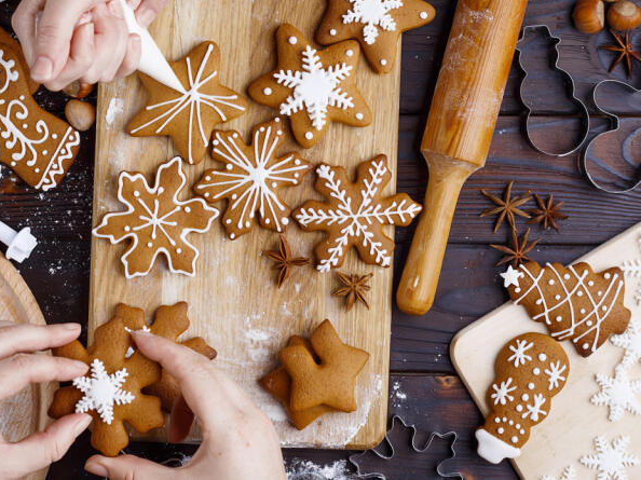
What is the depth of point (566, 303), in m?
0.705
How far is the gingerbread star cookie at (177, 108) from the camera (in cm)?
69.4
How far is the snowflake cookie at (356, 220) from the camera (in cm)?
69.7
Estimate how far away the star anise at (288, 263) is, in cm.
69.8
